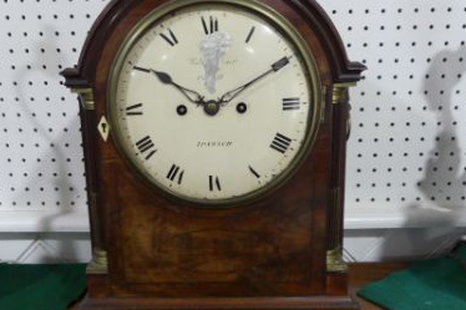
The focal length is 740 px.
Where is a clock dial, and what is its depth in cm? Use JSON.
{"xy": [214, 101], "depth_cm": 78.9}
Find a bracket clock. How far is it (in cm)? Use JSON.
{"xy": [216, 155], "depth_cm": 80.4}
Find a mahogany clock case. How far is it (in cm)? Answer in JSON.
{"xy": [223, 240], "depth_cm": 83.3}
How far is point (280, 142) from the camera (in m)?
0.801
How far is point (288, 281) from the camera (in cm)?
84.1
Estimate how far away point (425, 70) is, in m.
0.990
